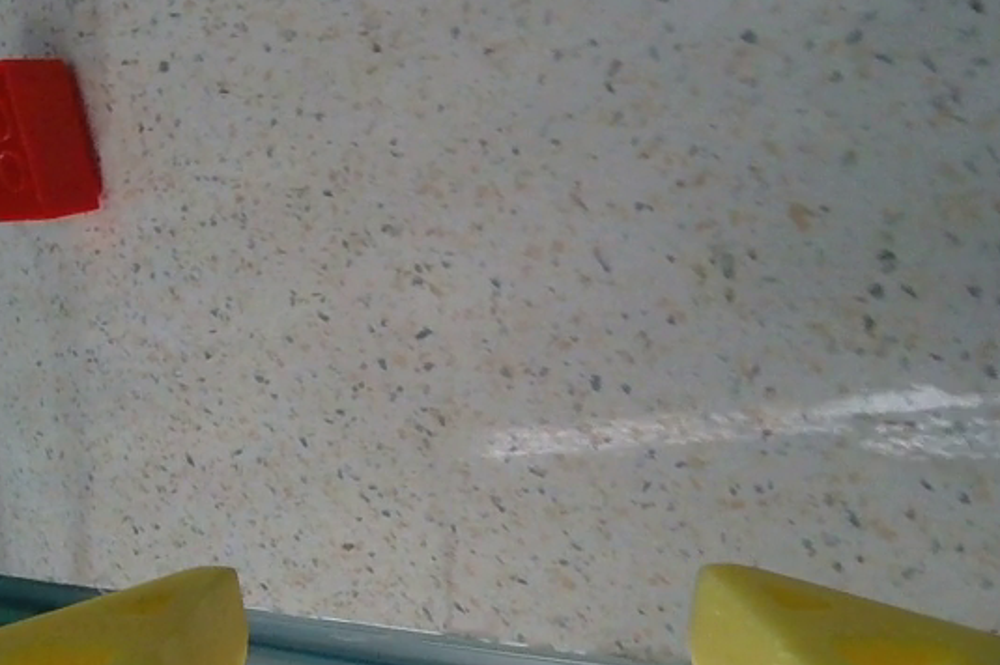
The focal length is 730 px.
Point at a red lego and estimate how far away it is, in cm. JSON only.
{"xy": [28, 139], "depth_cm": 22.1}
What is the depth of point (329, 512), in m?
0.238
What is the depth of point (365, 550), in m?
0.235
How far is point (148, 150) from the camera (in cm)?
22.8
